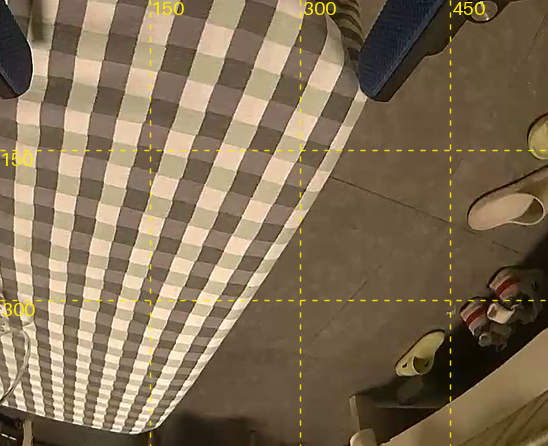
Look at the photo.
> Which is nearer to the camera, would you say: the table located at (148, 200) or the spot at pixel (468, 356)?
The table located at (148, 200).
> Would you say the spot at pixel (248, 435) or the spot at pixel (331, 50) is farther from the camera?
The spot at pixel (248, 435).
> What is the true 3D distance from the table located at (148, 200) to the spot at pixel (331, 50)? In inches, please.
3.5 in.
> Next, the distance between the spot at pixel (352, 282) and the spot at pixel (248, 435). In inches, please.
42.9 in.
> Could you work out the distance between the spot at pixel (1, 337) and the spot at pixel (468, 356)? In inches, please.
61.4 in.
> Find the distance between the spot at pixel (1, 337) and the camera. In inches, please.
7.0 in.
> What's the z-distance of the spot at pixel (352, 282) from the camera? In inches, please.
39.3 in.
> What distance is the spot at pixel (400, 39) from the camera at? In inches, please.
3.4 in.
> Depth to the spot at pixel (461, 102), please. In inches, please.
27.2 in.
